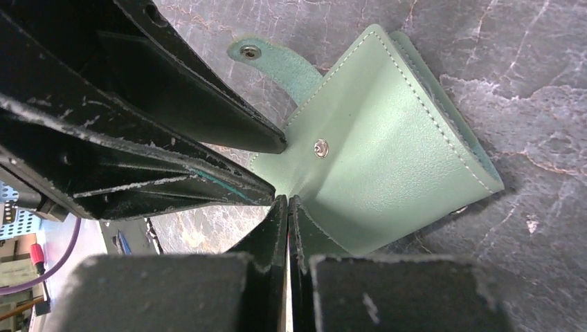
Query: The surface at x=302, y=144 and the surface at x=223, y=212: which is further from the camera?
Result: The surface at x=223, y=212
Query: Give me the range from the camera to the surface at x=583, y=118. In mm, please.
Result: 89mm
Query: Distance between the surface at x=583, y=118 and the surface at x=223, y=212 please
In mm, please.
Result: 191mm
Query: What's the distance from my viewpoint to the surface at x=352, y=144, in mm?
Result: 125mm
Query: Work out how far the surface at x=124, y=108 is from the surface at x=218, y=233. In mm, please.
Result: 137mm
Query: The surface at x=124, y=108 or the surface at x=301, y=144, farther from camera?
Result: The surface at x=301, y=144
Query: From this vantage point, how far off is the surface at x=218, y=233, in mm?
Result: 218mm
Query: How far do you reckon the surface at x=352, y=144 is from the surface at x=302, y=144, in mm?
Result: 31mm
